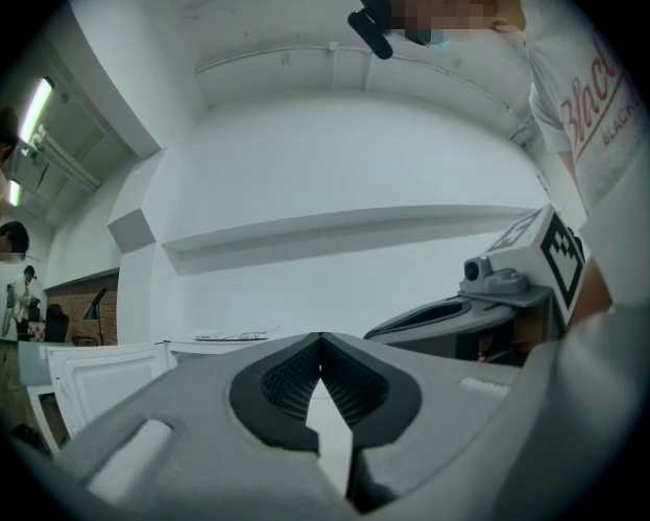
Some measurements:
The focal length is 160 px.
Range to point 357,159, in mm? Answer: 825 mm
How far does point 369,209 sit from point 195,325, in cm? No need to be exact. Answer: 111 cm
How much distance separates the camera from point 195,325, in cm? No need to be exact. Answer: 69 cm
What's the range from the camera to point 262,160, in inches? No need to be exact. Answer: 32 in
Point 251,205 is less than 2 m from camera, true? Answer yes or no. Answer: yes
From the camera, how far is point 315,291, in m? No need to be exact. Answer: 0.77 m
